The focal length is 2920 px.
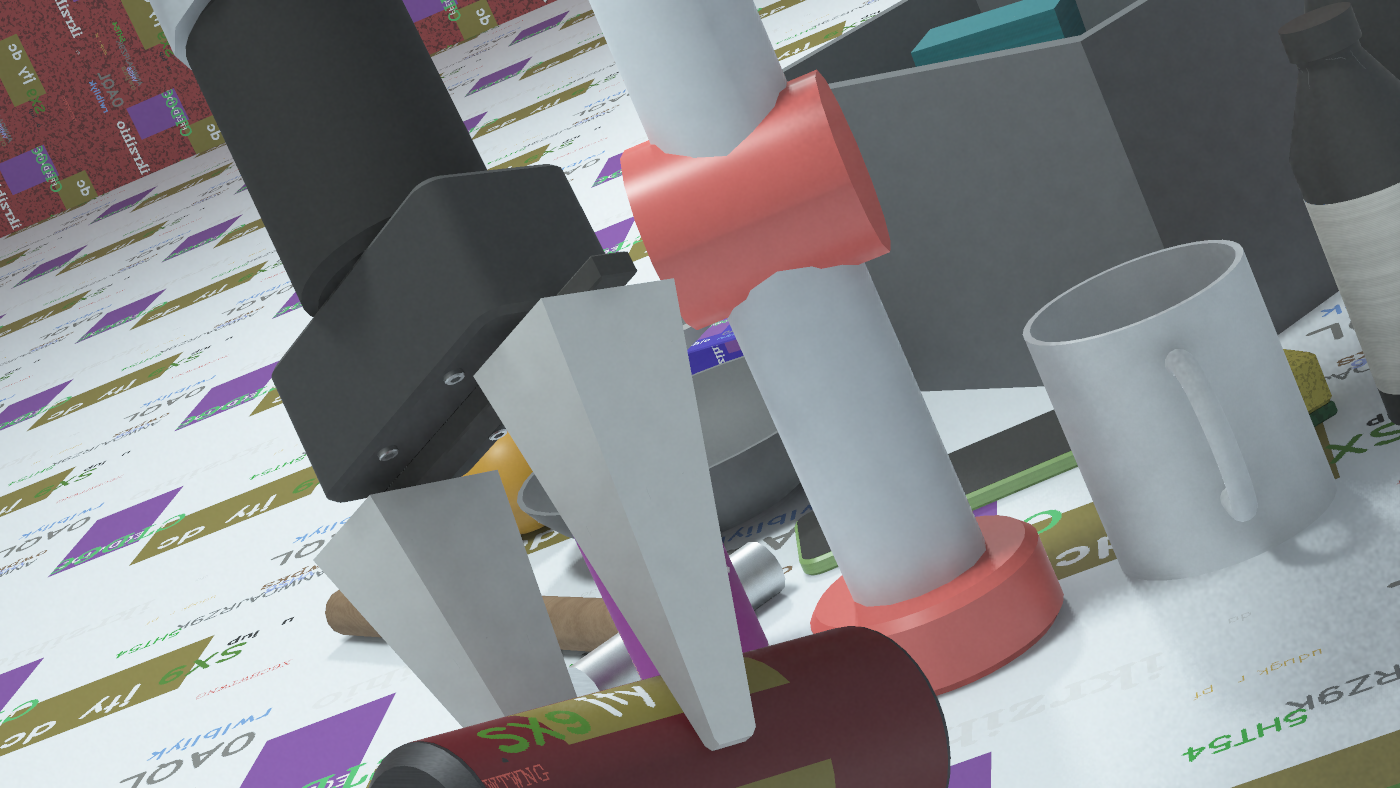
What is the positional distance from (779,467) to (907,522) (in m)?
0.279

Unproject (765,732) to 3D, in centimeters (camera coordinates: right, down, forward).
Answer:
(1.4, 7.3, 63.3)

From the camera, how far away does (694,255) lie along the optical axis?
109.2cm

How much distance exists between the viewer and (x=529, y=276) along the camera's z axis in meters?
0.645

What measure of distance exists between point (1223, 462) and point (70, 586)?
1064mm

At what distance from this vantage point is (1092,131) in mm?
1322

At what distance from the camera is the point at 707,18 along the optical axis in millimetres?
1084

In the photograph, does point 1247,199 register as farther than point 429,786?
Yes

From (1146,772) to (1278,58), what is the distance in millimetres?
489

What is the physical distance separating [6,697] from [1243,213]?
2.668 ft

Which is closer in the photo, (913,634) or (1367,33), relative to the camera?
(913,634)

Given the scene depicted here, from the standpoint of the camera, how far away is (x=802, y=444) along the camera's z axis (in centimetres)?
112.7

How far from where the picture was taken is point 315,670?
151.7 cm

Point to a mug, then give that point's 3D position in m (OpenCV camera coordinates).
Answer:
[1181,411], at (0.183, 0.007, 1.108)

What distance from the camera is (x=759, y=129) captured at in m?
1.090

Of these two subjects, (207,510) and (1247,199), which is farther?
(207,510)

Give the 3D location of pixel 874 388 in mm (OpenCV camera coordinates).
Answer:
(67, -2, 1116)

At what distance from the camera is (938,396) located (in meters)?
1.502
